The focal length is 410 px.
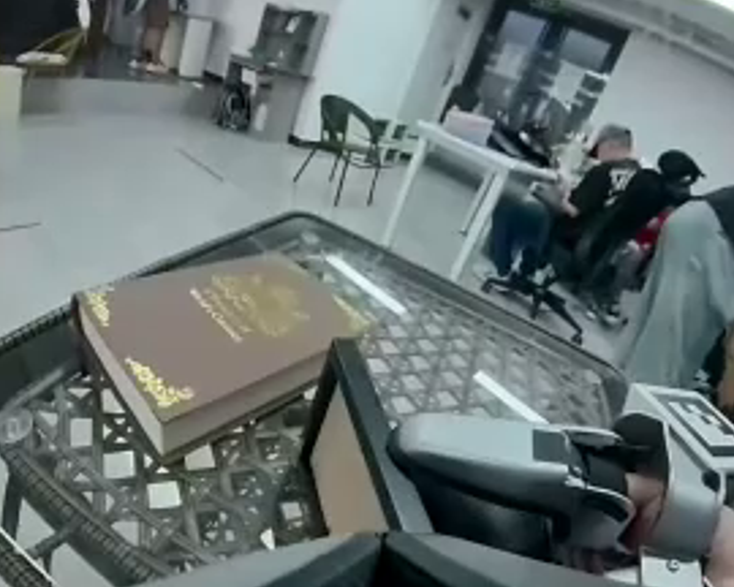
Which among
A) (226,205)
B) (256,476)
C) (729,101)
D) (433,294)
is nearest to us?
(256,476)

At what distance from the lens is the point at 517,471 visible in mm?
148

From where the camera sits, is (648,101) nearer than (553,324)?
No

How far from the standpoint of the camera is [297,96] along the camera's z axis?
153.27 inches

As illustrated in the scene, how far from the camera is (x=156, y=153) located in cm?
270.7

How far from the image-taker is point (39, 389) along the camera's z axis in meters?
0.256

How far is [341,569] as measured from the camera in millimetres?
80

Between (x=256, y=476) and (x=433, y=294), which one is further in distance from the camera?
(x=433, y=294)

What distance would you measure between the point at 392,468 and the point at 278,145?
4116mm

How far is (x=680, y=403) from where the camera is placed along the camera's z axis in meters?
0.180

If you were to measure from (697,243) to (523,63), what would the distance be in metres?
4.431

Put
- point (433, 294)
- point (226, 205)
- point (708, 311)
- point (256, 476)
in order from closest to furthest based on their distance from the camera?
1. point (256, 476)
2. point (433, 294)
3. point (708, 311)
4. point (226, 205)

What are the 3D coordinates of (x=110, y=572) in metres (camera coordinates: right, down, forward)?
(-0.146, 0.153, 0.177)

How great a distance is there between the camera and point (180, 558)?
0.200 m

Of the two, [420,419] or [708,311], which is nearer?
[420,419]

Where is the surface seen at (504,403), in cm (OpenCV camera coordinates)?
(15.8, 12.5, 44.3)

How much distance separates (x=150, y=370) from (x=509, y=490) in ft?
0.734

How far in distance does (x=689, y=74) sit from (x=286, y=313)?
5.268 m

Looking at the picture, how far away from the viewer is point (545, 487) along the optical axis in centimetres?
14.5

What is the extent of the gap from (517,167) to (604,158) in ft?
1.591

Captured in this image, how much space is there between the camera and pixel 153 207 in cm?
201.4

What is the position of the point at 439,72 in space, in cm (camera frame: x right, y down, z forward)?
(85.5, -269.0, 464.2)

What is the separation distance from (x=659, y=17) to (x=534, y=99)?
167.4cm
